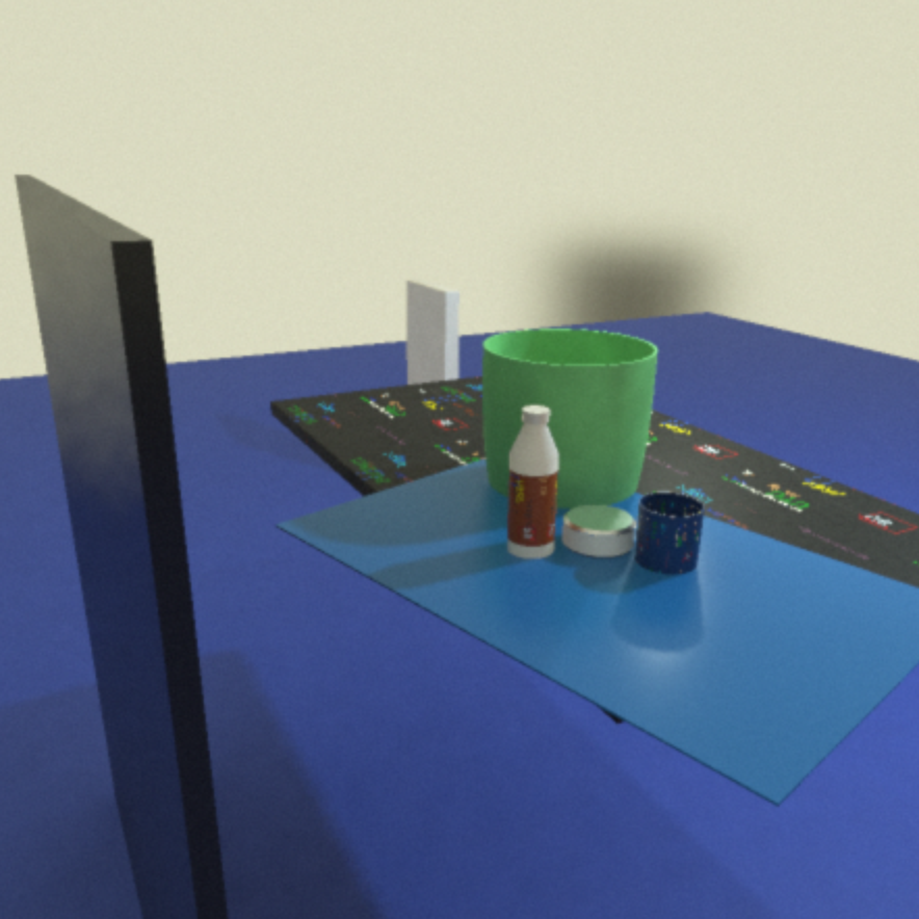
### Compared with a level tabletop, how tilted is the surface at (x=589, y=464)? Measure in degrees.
85

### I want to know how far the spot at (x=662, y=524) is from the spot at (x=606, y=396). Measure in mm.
205

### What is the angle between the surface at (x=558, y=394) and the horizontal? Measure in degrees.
89

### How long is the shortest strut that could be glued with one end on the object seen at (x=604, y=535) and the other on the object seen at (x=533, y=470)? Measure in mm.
12

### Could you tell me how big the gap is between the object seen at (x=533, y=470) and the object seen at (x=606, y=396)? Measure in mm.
91

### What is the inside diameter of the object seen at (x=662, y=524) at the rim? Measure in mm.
70

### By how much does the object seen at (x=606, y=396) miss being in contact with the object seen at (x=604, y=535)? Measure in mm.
62

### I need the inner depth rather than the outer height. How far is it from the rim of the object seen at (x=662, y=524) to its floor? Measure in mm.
65

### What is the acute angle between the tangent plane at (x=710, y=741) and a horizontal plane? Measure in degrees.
0

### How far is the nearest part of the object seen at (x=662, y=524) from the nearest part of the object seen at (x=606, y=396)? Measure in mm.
110

